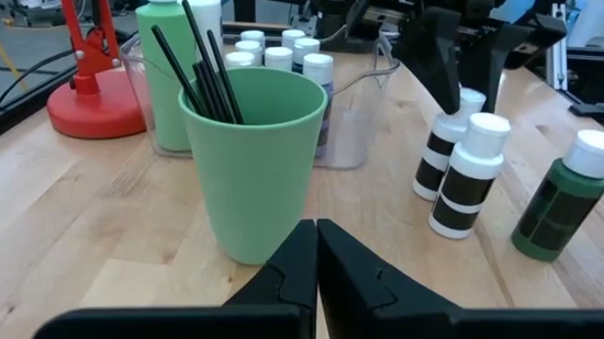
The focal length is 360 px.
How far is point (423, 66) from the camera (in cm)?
29.1
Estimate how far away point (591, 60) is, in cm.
62.8
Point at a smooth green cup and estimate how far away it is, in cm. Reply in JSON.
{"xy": [253, 166], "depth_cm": 19.7}
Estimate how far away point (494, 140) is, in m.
0.240
